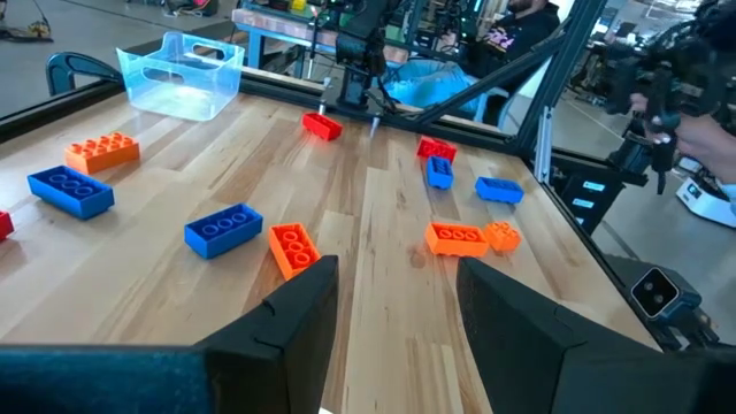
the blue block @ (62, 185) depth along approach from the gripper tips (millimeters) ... 231
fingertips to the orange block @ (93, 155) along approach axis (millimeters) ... 295
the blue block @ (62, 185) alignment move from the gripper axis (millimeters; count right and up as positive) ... (-296, -39)
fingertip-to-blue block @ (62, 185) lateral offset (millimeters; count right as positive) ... -296
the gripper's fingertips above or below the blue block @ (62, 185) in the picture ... below
